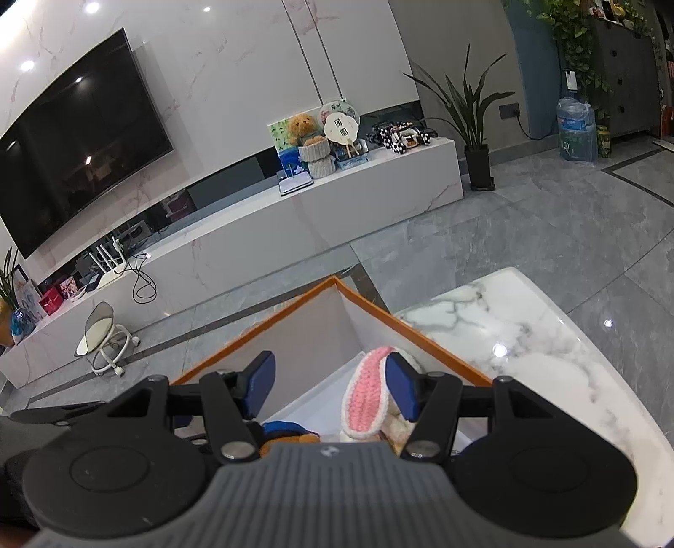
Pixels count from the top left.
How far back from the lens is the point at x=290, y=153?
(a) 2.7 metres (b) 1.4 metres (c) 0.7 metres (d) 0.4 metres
b
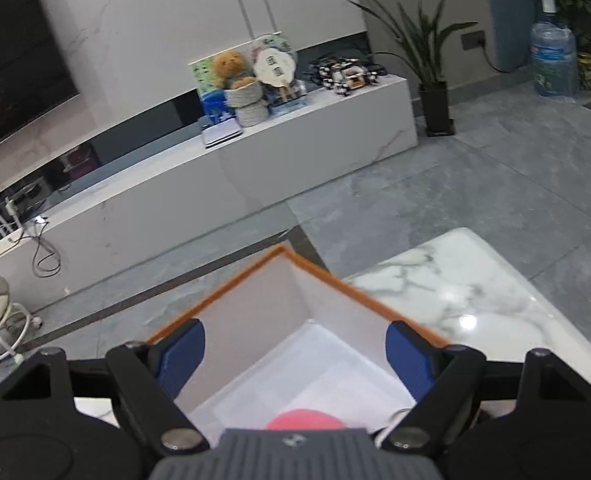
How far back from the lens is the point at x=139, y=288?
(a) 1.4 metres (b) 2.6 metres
a
